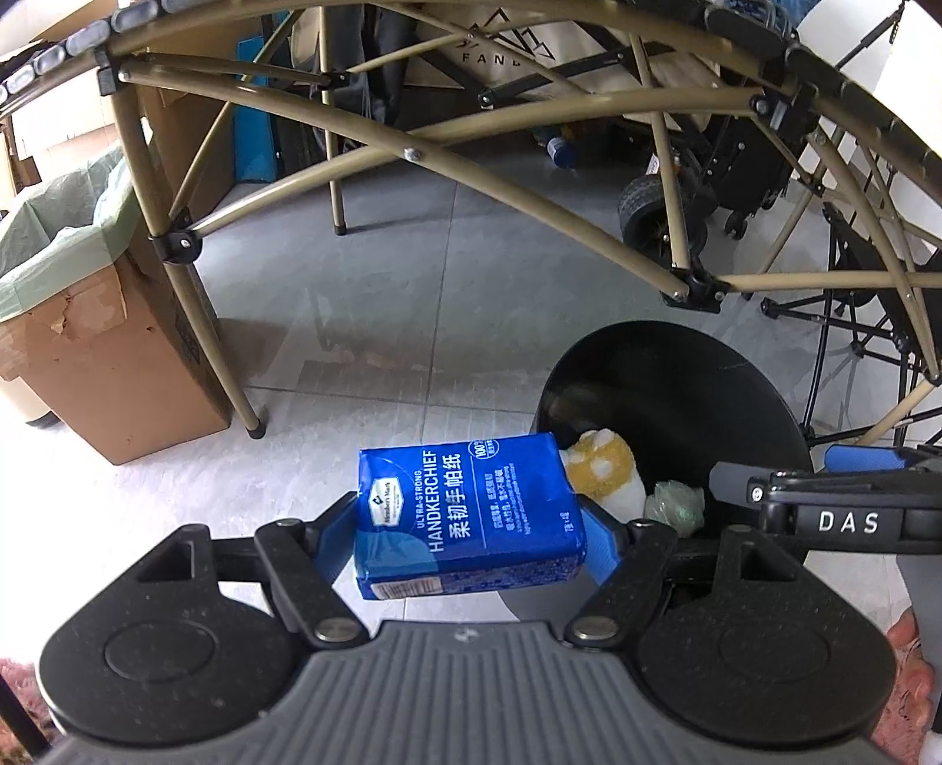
is the small box at (449,519) over 3.6 centimeters wide -> yes
How far is the small box at (449,519) from where the picture was taken? Use centimeters. No need to be exact. Tell me briefly. -> 13 centimeters.
